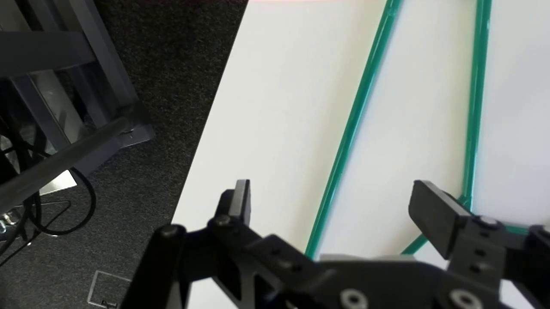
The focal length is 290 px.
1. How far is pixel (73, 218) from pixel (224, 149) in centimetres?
118.1 centimetres
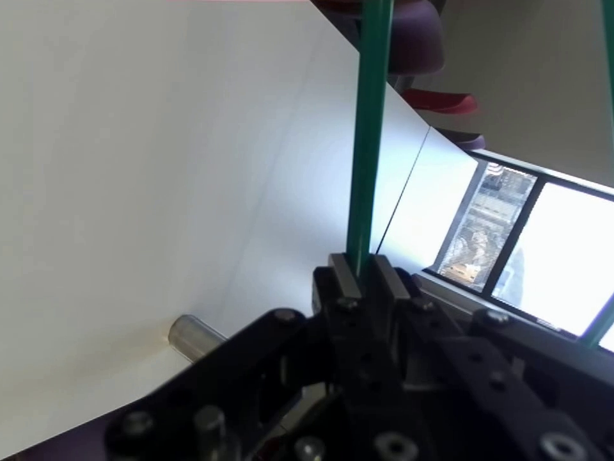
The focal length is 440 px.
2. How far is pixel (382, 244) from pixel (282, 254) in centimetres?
83.0 centimetres
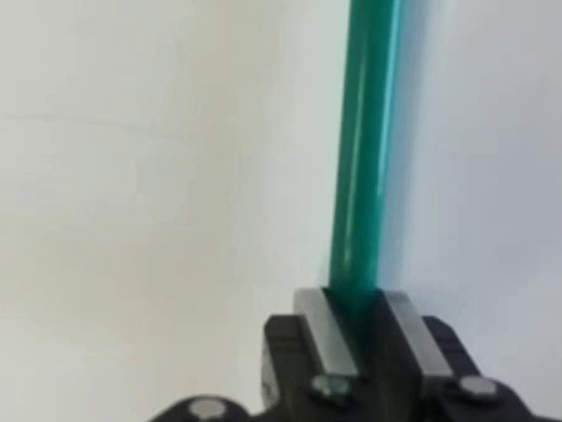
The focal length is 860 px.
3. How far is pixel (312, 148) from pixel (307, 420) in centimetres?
5.9 centimetres
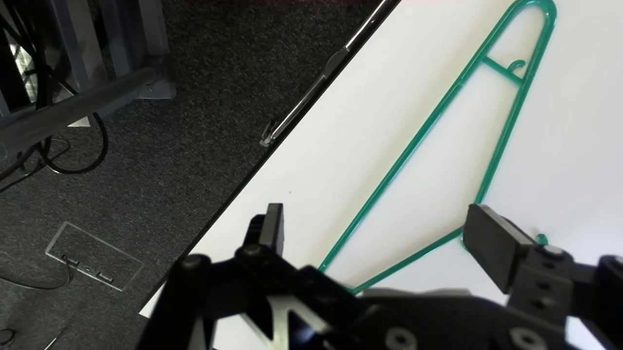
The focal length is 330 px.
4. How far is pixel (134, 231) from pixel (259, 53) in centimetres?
84.4 centimetres
